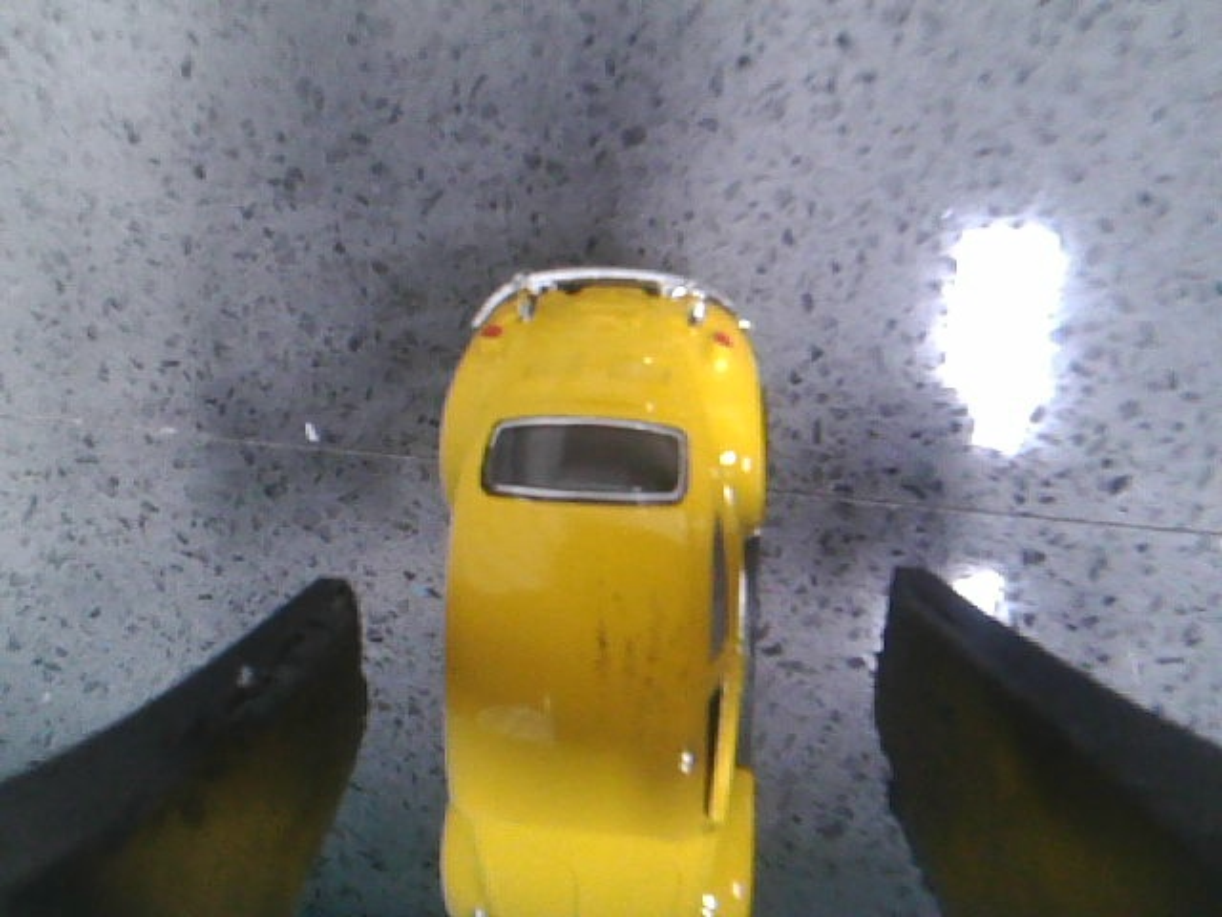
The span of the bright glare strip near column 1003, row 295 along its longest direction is 3.2 cm.
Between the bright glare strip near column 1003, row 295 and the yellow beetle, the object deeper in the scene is the bright glare strip.
